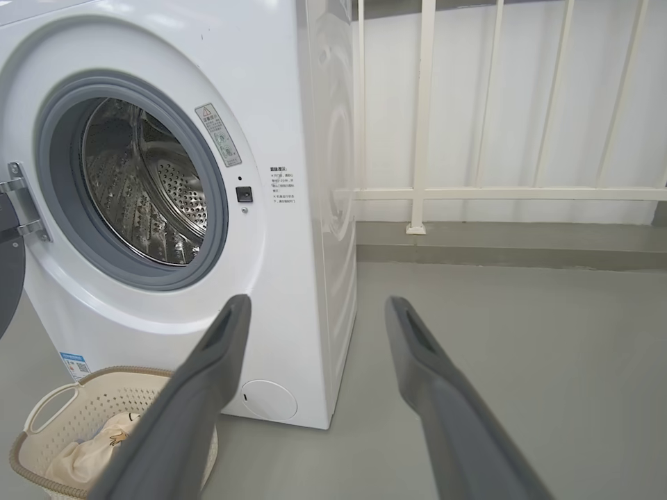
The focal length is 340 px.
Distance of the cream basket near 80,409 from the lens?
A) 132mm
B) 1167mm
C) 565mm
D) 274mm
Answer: C
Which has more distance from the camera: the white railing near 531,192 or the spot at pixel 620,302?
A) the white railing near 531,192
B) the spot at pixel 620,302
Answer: A
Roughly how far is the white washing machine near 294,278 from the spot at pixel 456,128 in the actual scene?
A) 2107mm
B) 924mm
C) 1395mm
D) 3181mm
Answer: B
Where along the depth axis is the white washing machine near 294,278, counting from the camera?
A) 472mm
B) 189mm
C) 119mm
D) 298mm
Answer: A
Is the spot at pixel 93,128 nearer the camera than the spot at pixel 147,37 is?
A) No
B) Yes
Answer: A
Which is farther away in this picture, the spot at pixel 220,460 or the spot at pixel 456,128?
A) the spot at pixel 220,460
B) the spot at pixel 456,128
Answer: B
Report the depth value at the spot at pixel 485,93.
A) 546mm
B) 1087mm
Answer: B
